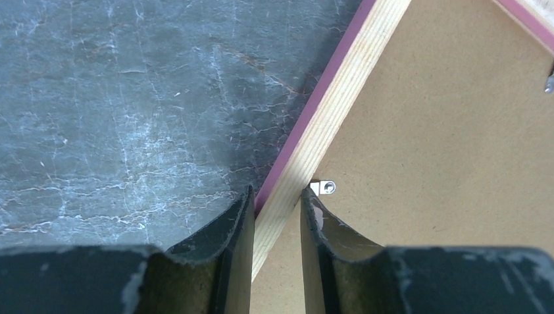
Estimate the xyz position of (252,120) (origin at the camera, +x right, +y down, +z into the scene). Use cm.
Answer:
(-1.3, -1.9, 14.9)

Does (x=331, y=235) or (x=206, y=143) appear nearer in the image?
(x=331, y=235)

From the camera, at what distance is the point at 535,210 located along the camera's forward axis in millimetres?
197

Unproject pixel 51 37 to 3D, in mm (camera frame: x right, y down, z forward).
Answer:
(-99, -52, 126)

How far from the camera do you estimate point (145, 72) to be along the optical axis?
0.135 meters

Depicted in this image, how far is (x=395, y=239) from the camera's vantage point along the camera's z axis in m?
0.180

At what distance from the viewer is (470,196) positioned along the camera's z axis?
18.2cm

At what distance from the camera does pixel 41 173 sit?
0.138 m

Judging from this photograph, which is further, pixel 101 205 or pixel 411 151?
pixel 411 151

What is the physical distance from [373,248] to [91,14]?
14.8 centimetres

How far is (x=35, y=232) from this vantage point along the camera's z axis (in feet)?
0.472

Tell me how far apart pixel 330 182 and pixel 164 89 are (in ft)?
0.329

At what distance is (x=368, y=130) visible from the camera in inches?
6.27

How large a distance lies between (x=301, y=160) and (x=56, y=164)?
0.392 feet

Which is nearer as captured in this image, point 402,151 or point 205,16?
point 205,16

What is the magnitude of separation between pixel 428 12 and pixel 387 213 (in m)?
0.116

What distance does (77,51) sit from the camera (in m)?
0.128
